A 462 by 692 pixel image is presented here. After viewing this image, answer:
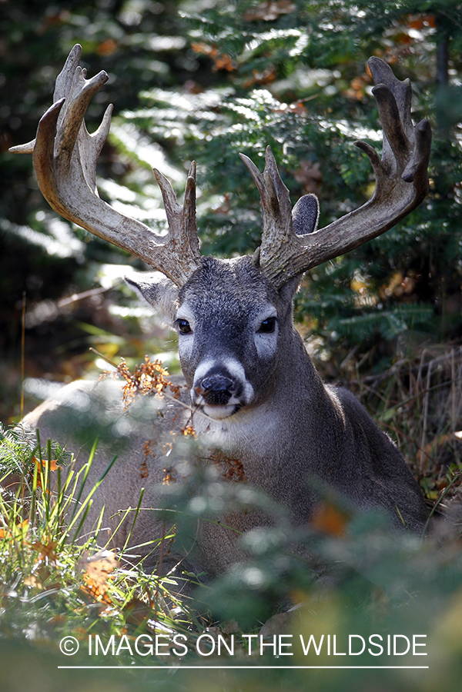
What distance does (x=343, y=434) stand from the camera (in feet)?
25.9

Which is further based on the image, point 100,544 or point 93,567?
point 100,544

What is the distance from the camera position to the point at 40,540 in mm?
6184

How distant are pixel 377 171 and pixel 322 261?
22.1 inches

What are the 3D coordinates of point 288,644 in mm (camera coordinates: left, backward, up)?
(-206, -5062, -1077)

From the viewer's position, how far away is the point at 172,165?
14133 millimetres

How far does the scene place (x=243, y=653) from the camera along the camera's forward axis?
554 cm

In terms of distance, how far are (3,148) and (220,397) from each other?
12.3 m

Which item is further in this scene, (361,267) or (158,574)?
(361,267)

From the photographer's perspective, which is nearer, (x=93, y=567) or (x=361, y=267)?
(x=93, y=567)

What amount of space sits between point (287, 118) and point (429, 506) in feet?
10.2

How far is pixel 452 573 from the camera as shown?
13.4ft

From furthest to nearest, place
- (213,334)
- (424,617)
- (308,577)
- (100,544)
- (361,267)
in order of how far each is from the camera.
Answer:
(361,267)
(100,544)
(213,334)
(308,577)
(424,617)

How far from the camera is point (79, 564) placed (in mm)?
6078

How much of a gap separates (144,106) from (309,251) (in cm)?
727

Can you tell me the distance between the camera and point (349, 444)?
312 inches

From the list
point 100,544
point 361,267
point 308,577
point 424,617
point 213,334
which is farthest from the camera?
point 361,267

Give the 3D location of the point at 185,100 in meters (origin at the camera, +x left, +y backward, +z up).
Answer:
(0.39, -12.27, 2.15)

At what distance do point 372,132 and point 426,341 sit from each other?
76.6 inches

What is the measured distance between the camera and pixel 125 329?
57.2 feet

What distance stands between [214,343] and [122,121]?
7.03 metres

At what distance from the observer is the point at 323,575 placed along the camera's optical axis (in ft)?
19.1

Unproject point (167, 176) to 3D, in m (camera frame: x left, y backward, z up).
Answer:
(0.60, -13.23, 1.60)
